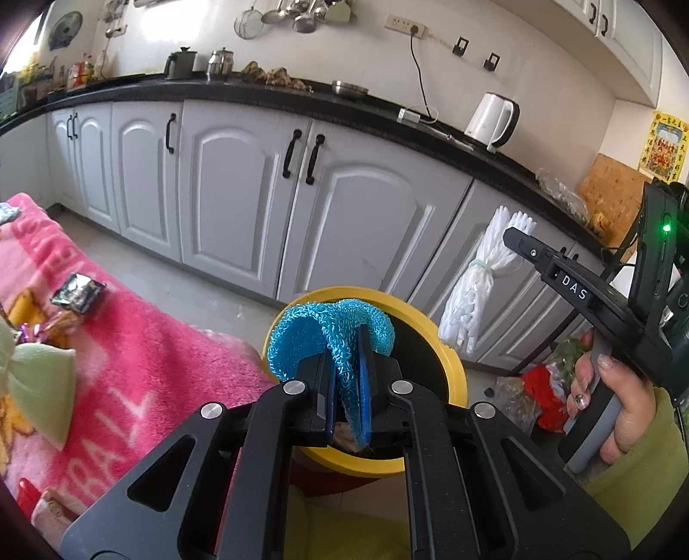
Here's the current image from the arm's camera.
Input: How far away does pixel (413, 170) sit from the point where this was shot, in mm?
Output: About 560 millimeters
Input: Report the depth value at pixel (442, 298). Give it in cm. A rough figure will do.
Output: About 76 centimeters
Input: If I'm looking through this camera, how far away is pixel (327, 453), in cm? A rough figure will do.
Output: About 21 centimeters
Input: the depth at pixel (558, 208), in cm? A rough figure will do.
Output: About 50 centimeters
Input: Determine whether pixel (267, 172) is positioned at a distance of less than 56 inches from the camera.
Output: Yes
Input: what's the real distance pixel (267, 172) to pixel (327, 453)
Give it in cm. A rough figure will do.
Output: About 62 centimeters
